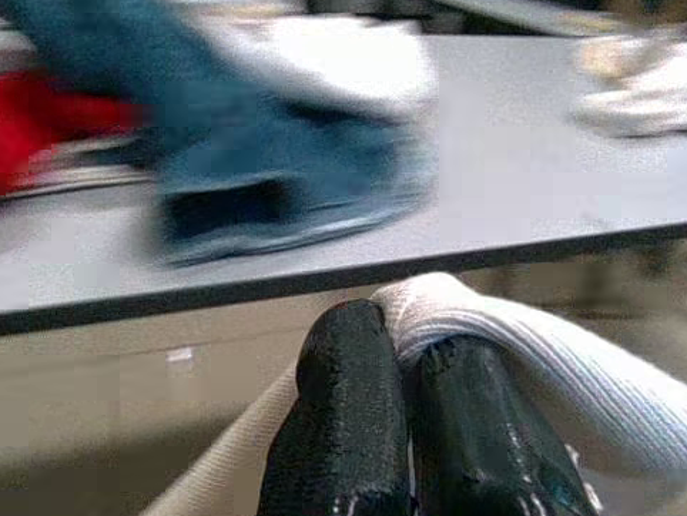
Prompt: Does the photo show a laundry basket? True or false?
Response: False

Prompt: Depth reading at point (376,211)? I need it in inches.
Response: 15.1 inches

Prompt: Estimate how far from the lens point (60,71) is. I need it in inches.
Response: 14.1 inches

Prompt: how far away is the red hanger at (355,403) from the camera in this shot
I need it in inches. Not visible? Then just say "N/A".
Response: N/A

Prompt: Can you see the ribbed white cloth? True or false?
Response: True

